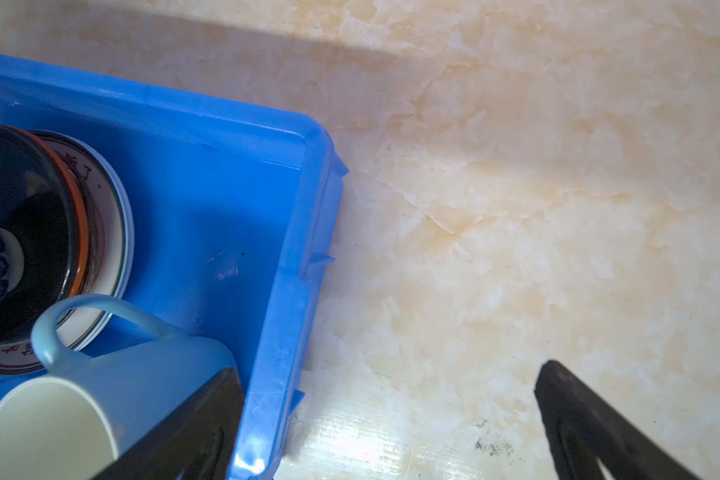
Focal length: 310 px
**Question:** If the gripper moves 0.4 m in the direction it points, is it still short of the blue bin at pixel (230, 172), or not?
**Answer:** No

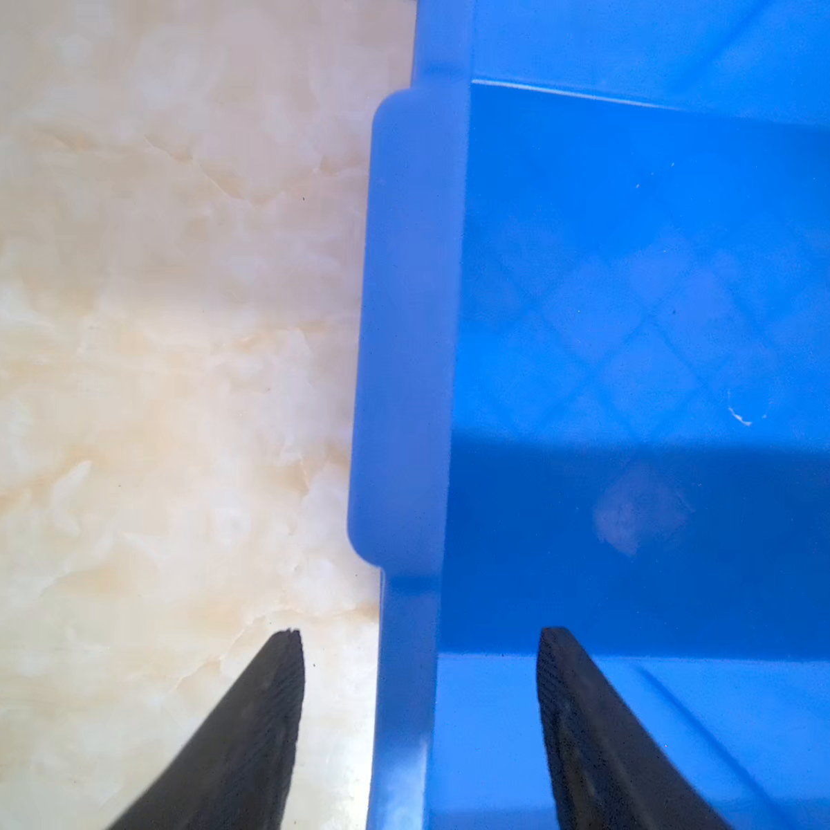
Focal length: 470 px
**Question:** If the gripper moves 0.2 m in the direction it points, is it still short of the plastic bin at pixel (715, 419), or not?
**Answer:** No

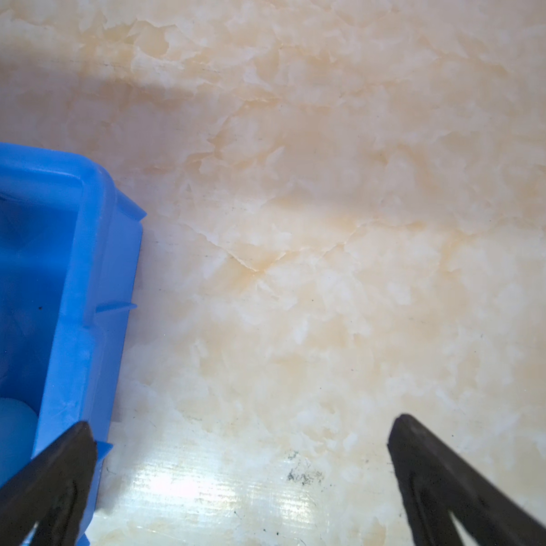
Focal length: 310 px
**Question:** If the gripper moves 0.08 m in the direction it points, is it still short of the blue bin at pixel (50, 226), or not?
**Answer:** Yes

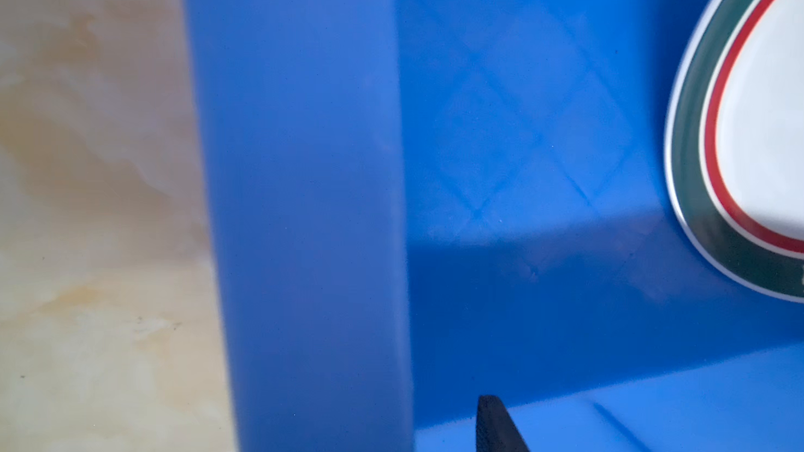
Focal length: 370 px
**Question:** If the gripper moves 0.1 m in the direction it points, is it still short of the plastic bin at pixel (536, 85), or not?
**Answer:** No

